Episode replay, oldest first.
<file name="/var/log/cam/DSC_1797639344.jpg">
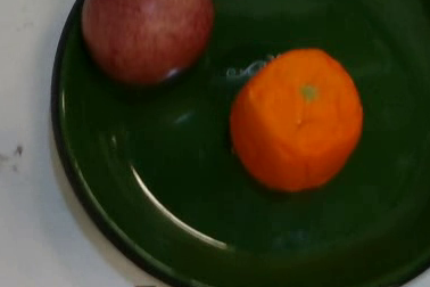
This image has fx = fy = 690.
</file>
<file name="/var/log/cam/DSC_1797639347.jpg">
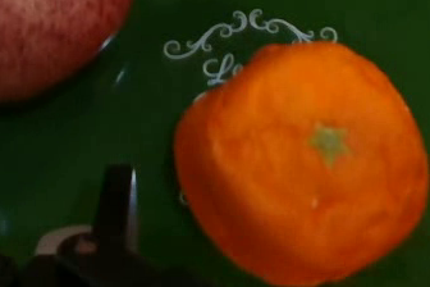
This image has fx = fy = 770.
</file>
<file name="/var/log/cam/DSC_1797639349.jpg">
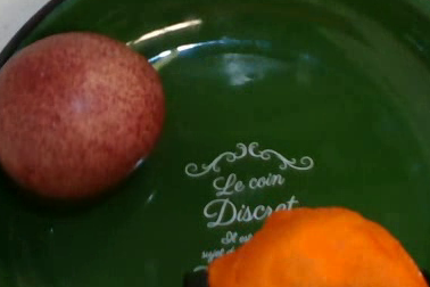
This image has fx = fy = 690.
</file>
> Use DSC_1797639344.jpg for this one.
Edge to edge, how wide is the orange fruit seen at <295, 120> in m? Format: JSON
{"estimate_m": 0.069}
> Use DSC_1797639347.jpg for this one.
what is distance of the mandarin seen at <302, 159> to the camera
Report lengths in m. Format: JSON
{"estimate_m": 0.185}
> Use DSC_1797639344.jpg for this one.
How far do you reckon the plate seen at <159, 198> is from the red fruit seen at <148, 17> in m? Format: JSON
{"estimate_m": 0.091}
